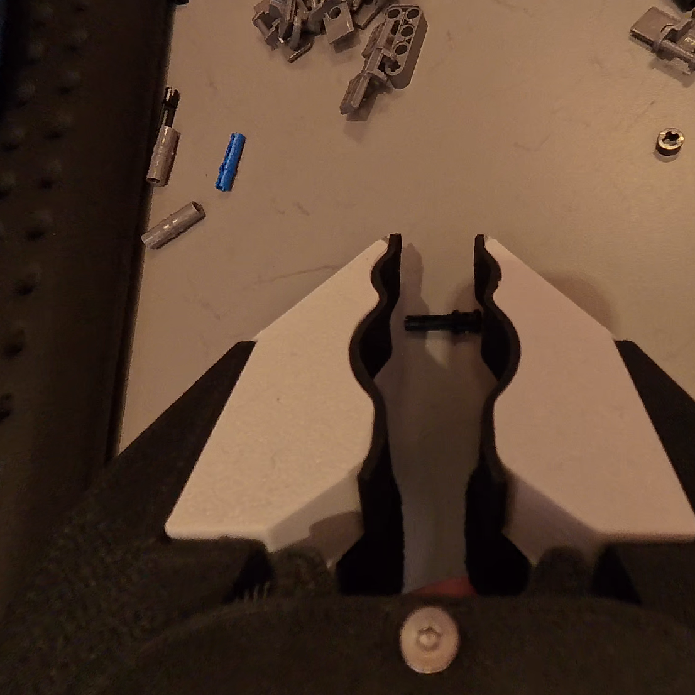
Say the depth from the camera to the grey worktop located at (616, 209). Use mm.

Depth: 139 mm.

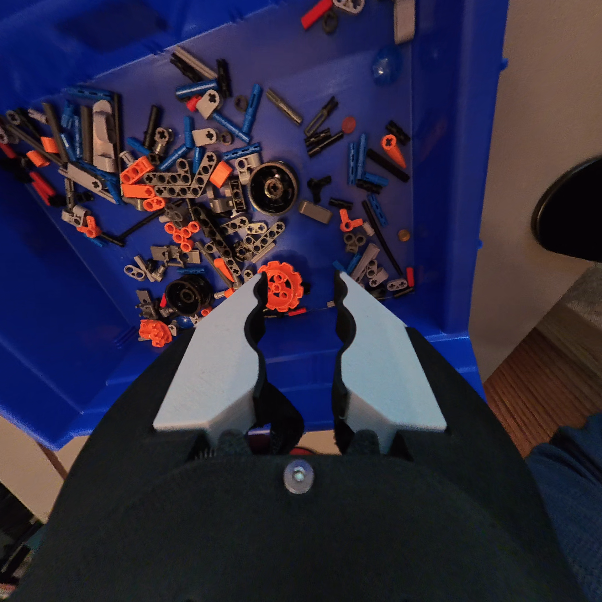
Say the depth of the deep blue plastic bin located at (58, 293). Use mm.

Depth: 189 mm.

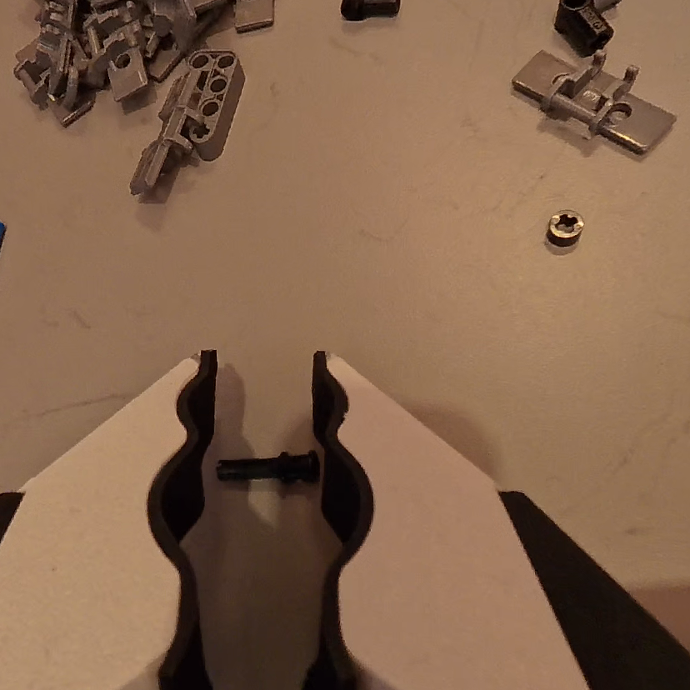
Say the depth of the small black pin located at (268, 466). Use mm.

Depth: 152 mm.

